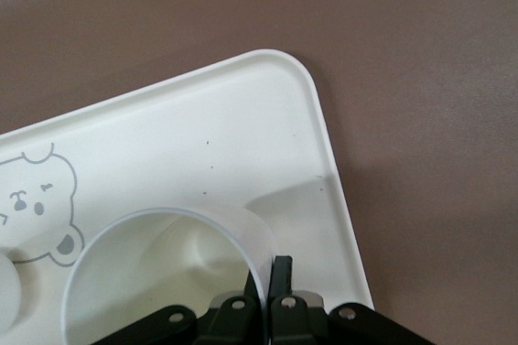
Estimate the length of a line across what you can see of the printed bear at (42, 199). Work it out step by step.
Actual span ~ 7.4 cm
Endpoints: (42, 157), (42, 258)
Apparent span = 258 - 157 = 101 px
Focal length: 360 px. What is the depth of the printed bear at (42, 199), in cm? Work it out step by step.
Distance from the camera = focal length * actual span / apparent span = 360 * 7.4 / 101 = 26.4 cm
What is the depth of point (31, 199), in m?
0.262
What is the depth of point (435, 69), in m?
0.212
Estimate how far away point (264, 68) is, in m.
0.226
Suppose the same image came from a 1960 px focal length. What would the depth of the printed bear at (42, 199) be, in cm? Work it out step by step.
Distance from the camera = focal length * actual span / apparent span = 1960 * 7.4 / 101 = 143.6 cm
